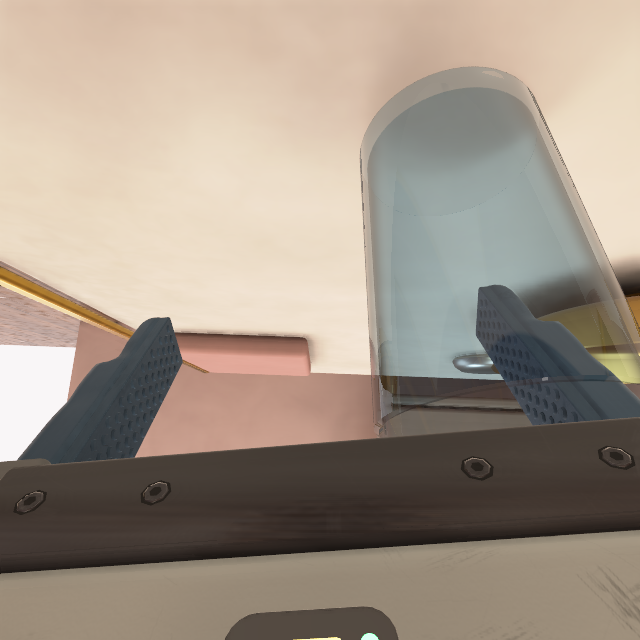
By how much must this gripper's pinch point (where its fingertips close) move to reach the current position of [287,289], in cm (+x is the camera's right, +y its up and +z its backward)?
(-3.1, 3.0, -24.0)

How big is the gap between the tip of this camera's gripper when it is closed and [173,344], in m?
0.056

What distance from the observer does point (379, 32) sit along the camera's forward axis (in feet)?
0.445

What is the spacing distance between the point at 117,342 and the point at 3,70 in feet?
9.346

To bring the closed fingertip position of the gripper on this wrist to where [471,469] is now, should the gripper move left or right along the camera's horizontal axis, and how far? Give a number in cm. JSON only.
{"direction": "right", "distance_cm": 2.1}

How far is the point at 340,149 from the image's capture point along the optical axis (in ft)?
0.638

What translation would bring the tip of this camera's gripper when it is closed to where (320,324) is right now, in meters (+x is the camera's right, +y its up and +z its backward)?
(-0.001, -0.003, -0.378)

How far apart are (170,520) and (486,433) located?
0.170ft

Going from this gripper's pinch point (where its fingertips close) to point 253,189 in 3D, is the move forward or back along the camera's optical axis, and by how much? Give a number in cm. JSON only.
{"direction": "forward", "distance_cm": 6.7}

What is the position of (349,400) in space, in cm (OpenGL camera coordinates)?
(17.8, -48.5, -267.9)

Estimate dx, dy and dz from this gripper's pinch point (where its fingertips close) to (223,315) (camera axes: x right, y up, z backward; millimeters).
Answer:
(-113, 7, -352)

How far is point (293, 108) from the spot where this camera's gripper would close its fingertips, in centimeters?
8.4

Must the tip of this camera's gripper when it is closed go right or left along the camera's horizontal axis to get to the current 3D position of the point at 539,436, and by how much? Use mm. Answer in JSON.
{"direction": "right", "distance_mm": 34}

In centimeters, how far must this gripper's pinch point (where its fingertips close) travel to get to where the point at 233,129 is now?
9.1

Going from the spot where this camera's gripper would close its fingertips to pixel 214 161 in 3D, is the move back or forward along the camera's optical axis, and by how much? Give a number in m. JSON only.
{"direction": "forward", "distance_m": 0.043}

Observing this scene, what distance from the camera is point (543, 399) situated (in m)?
0.111

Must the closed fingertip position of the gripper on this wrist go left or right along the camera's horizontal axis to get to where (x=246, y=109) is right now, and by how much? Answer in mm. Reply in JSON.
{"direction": "left", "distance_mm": 30}

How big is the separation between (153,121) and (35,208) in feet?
0.428

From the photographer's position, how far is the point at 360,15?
130mm

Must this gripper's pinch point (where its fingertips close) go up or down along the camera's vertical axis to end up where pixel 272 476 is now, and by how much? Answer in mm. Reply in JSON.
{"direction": "down", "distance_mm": 23}
